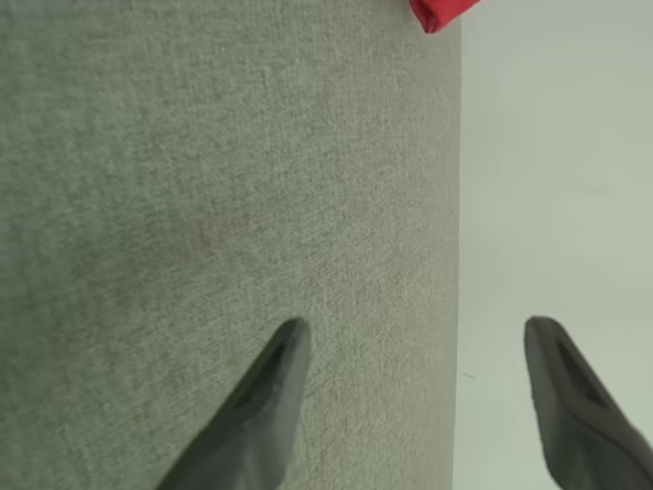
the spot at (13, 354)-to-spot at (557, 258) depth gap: 360 millimetres
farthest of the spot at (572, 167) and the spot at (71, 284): The spot at (572, 167)
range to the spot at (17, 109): 97 millimetres
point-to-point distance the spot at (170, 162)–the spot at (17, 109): 36 millimetres
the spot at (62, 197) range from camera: 106 millimetres
